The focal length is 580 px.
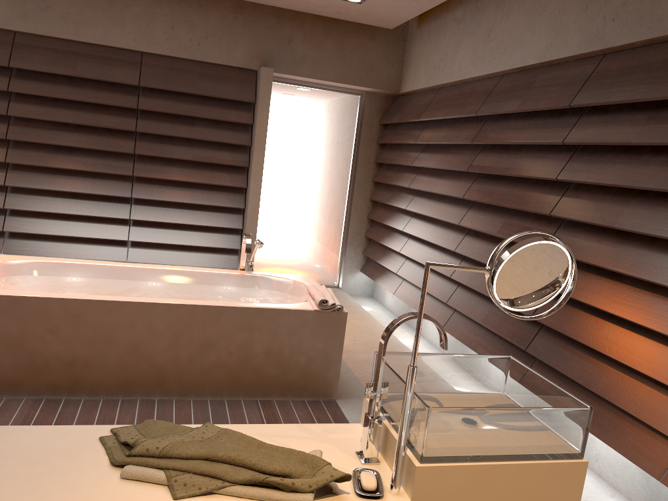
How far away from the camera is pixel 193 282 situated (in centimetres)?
365

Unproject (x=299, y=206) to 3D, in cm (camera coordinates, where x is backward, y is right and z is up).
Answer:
(-576, -34, 44)

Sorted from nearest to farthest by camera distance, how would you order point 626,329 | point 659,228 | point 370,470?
point 370,470 → point 659,228 → point 626,329

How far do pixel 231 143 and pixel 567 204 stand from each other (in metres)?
3.17

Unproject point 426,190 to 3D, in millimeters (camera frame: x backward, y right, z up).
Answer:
(-4589, 732, 479)

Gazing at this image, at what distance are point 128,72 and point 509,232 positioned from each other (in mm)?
3399

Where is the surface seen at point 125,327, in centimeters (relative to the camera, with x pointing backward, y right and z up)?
(-282, -101, -38)

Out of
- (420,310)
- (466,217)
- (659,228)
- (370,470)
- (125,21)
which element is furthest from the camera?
(125,21)

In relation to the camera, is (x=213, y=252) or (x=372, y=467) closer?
(x=372, y=467)

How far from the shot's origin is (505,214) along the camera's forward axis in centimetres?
362

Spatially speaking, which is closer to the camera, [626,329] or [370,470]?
[370,470]

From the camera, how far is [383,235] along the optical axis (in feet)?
18.1

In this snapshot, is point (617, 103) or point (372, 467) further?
point (617, 103)

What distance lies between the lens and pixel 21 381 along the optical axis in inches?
108

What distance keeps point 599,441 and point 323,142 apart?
3.77m

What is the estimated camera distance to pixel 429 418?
3.90ft

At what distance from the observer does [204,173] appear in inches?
203

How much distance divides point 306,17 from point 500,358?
4.36 meters

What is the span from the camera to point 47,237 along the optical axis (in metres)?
4.95

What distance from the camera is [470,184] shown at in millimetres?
4032

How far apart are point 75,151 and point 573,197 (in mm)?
3945

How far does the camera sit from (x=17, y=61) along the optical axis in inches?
181

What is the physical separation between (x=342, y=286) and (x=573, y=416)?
15.5 ft
